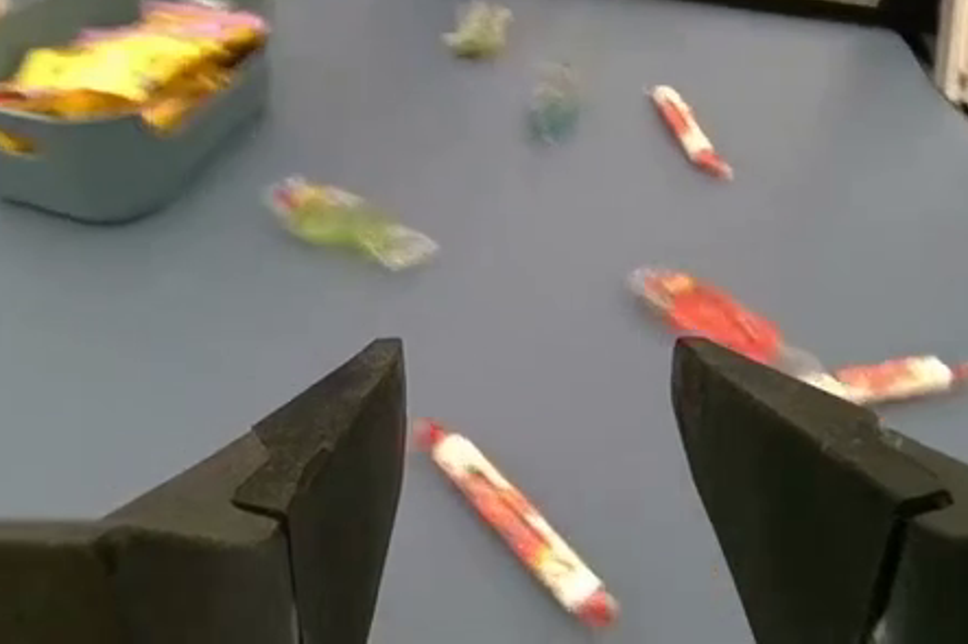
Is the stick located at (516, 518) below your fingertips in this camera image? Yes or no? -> yes
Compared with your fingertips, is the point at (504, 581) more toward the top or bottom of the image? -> bottom
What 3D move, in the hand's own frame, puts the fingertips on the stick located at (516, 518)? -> 0.003 m right; 0.089 m down; 0.075 m forward
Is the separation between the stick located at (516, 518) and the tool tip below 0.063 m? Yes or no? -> no
